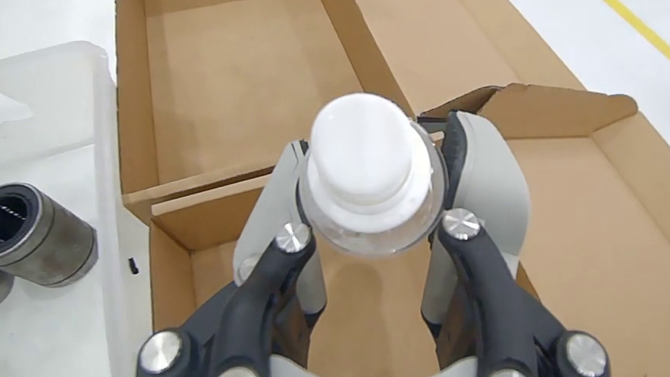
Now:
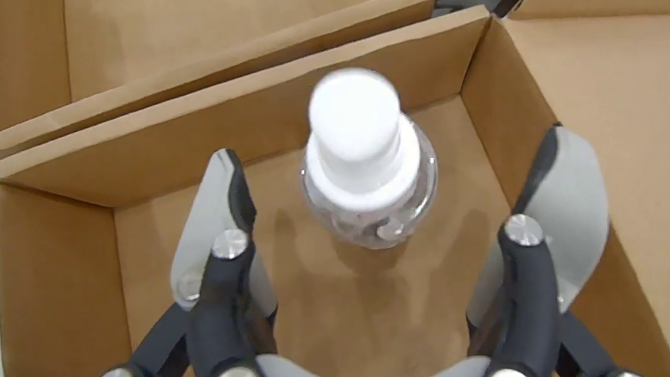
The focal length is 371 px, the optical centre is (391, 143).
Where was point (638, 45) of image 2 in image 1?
[529, 154]
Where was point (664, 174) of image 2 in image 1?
[542, 223]
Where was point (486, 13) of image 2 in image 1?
[444, 135]
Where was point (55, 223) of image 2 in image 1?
[169, 251]
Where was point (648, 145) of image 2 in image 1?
[533, 208]
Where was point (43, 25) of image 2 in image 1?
[144, 120]
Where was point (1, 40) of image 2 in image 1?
[130, 129]
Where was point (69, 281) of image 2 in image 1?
[175, 291]
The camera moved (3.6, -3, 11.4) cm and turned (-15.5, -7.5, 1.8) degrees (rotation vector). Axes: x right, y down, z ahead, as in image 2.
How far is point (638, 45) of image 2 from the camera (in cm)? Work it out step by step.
Match in image 1: (529, 154)
Lens distortion: too large to triangulate
Depth by eye ≈ 17.7 cm
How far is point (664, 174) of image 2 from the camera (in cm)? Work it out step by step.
Match in image 1: (542, 223)
Lens distortion: too large to triangulate
Depth by eye ≈ 14.5 cm
